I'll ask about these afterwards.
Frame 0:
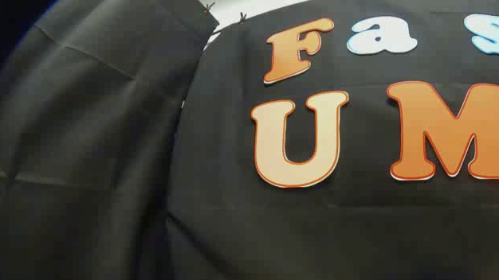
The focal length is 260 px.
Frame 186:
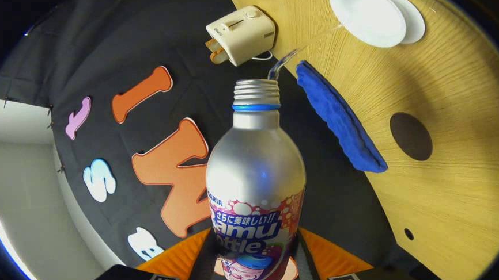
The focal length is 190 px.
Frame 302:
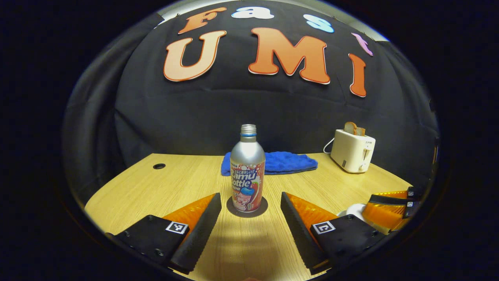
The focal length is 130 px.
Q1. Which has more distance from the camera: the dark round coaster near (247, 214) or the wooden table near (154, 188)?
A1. The wooden table

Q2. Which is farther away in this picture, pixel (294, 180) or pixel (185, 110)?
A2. Pixel (185, 110)

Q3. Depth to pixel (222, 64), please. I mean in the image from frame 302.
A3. About 15.1 inches

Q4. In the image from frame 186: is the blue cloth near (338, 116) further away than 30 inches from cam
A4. No

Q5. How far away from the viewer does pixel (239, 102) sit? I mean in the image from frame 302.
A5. About 17.2 inches

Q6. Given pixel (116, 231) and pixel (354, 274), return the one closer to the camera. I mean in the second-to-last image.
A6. Pixel (354, 274)

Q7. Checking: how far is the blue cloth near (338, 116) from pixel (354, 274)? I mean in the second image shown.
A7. About 14.5 inches

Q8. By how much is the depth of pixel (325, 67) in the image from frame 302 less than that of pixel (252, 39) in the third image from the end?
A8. 26.5 inches

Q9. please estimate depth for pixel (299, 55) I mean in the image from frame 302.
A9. About 14.8 inches

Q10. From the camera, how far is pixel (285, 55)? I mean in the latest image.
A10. About 14.8 inches

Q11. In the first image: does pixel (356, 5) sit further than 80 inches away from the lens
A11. No

